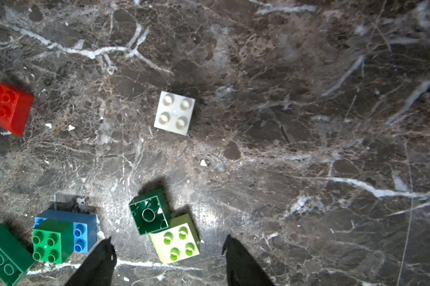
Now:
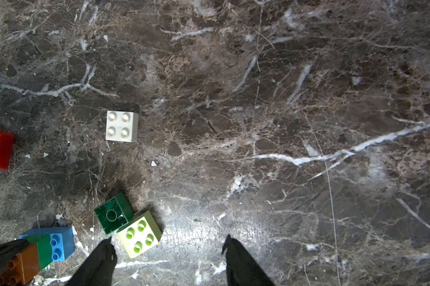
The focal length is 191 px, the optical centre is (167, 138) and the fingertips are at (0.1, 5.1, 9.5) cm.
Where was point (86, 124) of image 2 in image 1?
[126, 100]
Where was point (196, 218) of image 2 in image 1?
[243, 232]
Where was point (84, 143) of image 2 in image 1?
[122, 124]
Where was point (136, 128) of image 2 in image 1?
[191, 118]
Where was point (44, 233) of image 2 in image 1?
[66, 220]
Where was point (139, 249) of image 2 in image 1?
[177, 257]
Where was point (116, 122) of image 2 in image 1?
[171, 107]
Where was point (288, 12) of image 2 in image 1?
[422, 5]
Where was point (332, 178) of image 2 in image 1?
[414, 219]
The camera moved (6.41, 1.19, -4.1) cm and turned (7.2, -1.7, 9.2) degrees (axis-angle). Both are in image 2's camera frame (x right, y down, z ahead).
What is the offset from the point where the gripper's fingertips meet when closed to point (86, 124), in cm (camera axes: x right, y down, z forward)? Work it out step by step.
Match in image 1: (126, 100)
Lens distortion: small
Without the rotation = (126, 100) rotated by (-7.2, 1.7, -9.2) degrees = (129, 131)
Parallax in x = 129 − 86 = 43 px
Pixels from centre = 129 − 167 = -38 px
Depth = (focal length × move right − pixels from centre × move ahead) ÷ parallax = (191 × 6.41 − (-38) × (-4.1)) ÷ 43 = (1224.31 − 155.8) ÷ 43 = 1068.51 ÷ 43 = 24.8 cm
Right of the camera = (x − centre x) × depth ÷ focal length = (86 − 167) × 24.8 ÷ 191 = -10.5 cm
Down from the camera = (y − centre y) × depth ÷ focal length = (124 − 138) × 24.8 ÷ 191 = -1.8 cm
Offset = (right, down, depth) − fingertips = (-10.5, -1.8, 24.8) − (0.1, 5.1, 9.5) = (-10.6, -6.9, 15.3) cm
Would closing now pinch that exact spot? no
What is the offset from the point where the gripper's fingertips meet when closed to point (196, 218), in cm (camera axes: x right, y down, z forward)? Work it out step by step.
Match in image 1: (243, 232)
Lens distortion: small
Without the rotation = (243, 232) rotated by (-7.2, 1.7, -9.2) degrees = (273, 250)
Parallax in x = 273 − 196 = 77 px
Pixels from centre = 273 − 167 = 106 px
Depth = (focal length × move right − pixels from centre × move ahead) ÷ parallax = (191 × 6.41 − 106 × (-4.1)) ÷ 77 = (1224.31 − (-434.6)) ÷ 77 = 1658.91 ÷ 77 = 21.5 cm
Right of the camera ≈ 3.4 cm
Down from the camera ≈ 8.5 cm
Offset = (right, down, depth) − fingertips = (3.4, 8.5, 21.5) − (0.1, 5.1, 9.5) = (3.3, 3.4, 12.0) cm
Would closing now pinch that exact spot? no
